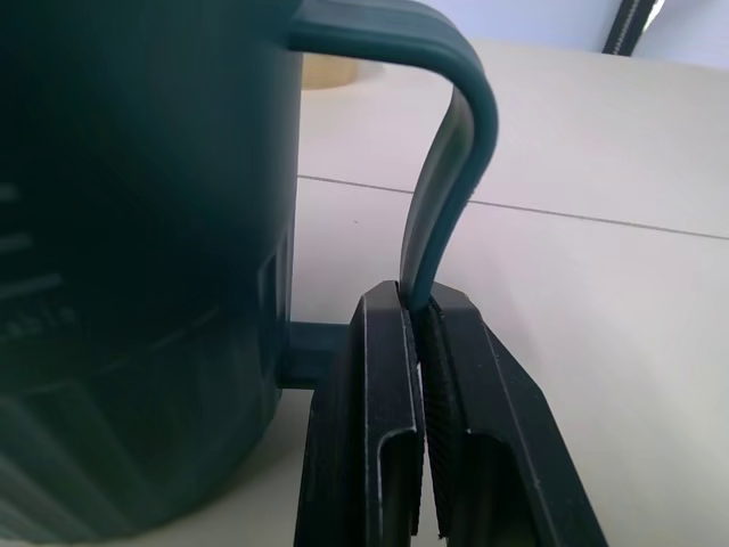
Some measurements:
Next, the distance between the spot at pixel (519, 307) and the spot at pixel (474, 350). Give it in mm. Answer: 100 millimeters
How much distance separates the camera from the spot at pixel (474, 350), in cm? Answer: 6.7 centimeters
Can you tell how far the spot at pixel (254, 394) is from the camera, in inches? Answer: 3.5 inches
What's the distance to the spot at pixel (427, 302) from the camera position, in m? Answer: 0.078 meters
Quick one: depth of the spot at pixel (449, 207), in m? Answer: 0.066 meters
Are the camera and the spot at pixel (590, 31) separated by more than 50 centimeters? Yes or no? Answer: Yes
